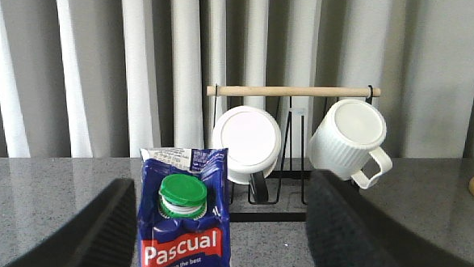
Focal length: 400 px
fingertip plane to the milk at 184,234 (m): 0.102
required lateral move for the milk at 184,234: left
